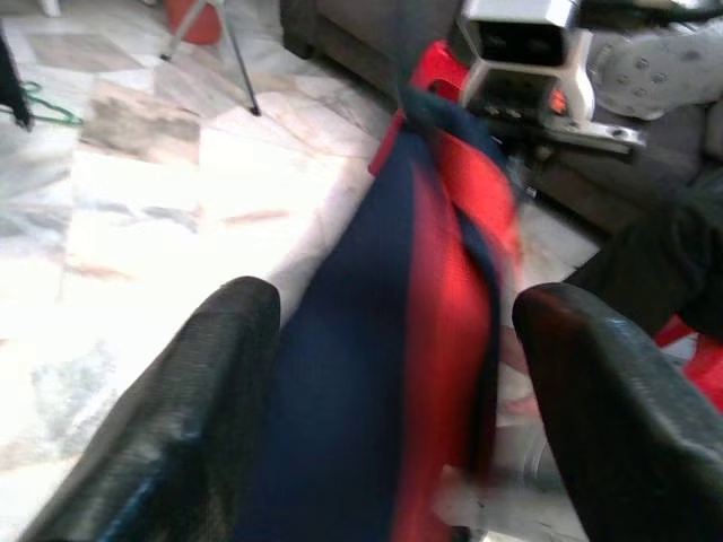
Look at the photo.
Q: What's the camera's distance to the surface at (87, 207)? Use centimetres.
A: 102.8 centimetres
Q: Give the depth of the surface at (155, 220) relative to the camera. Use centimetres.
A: 106.5 centimetres
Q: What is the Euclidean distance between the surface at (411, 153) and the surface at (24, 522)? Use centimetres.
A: 82.2 centimetres
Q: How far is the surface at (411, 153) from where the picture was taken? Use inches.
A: 5.8 inches
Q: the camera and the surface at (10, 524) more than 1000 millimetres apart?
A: No
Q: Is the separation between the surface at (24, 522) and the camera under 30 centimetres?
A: No
